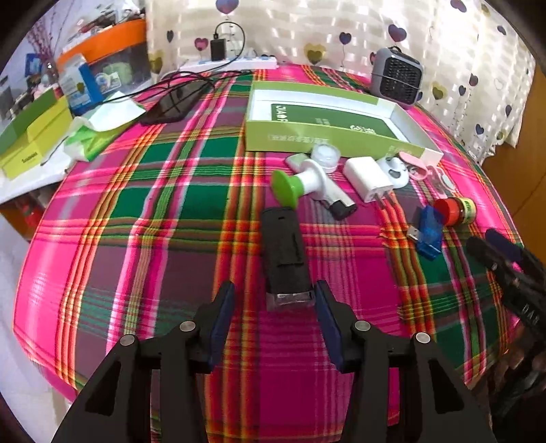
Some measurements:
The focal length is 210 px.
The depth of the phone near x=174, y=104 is 25.8 cm.
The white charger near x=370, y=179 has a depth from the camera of 16.1 cm.
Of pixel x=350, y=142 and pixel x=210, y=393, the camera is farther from pixel x=350, y=142.
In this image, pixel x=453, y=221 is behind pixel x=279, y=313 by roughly 2.9 cm.
